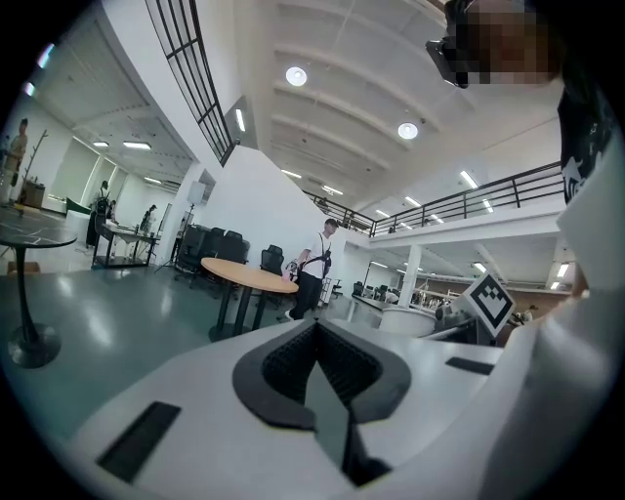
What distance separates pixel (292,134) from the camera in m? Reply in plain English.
About 5.27 metres from the camera.
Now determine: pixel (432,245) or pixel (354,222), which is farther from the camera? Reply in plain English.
Pixel (354,222) sits farther back.
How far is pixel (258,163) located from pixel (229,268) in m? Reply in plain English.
Around 3.50 metres.
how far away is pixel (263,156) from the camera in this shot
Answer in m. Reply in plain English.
The camera is 3.61 metres from pixel (263,156).
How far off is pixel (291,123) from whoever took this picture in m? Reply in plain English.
Its depth is about 4.66 metres.
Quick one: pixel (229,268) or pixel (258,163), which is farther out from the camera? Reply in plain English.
Pixel (258,163), it's more distant.
